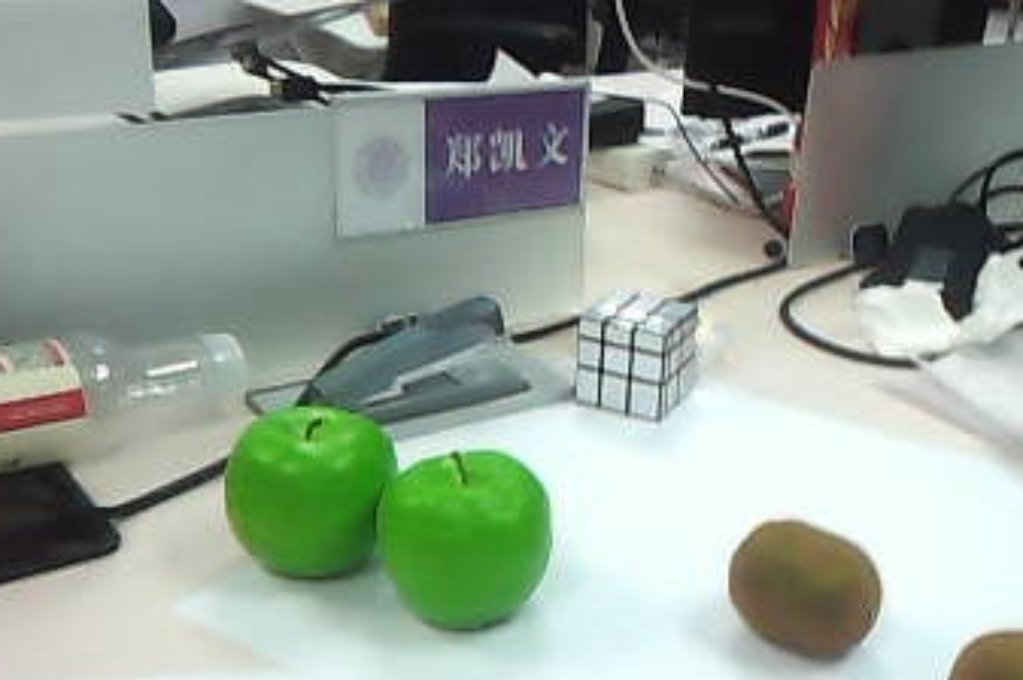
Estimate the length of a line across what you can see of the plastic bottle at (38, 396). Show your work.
Physical size ~ 6.1 cm
Endpoints: (30, 342), (49, 459)
Size in pixels = sqrt((49 - 30)**2 + (459 - 342)**2) = 119 px
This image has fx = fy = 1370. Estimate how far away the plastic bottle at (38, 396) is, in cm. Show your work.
Depth = focal length * physical size / size in pixels = 1370 * 6.1 / 119 = 70.2 cm
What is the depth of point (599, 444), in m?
0.81
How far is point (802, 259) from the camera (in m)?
1.12
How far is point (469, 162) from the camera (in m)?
0.87
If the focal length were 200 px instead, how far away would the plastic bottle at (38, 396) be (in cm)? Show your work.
Depth = focal length * physical size / size in pixels = 200 * 6.1 / 119 = 10.3 cm
